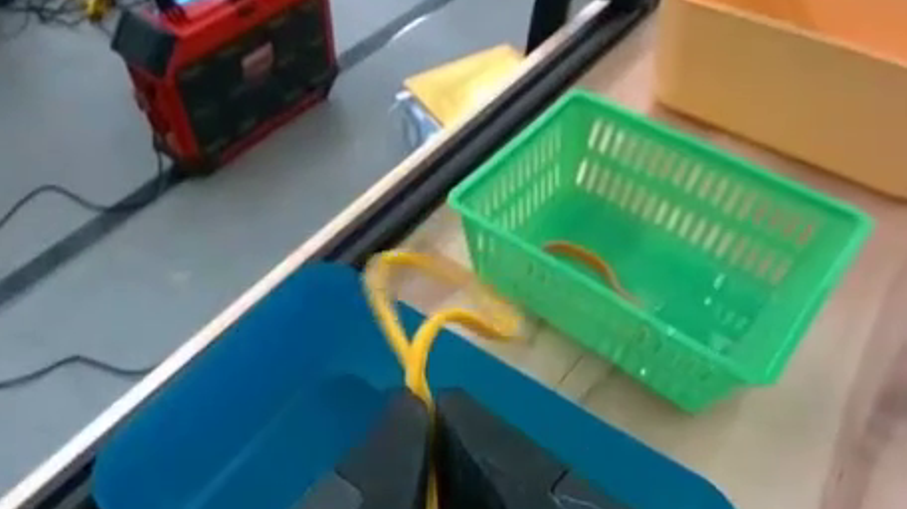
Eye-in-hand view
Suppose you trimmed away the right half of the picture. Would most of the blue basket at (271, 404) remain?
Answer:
Yes.
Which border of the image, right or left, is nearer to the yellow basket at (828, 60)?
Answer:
Right.
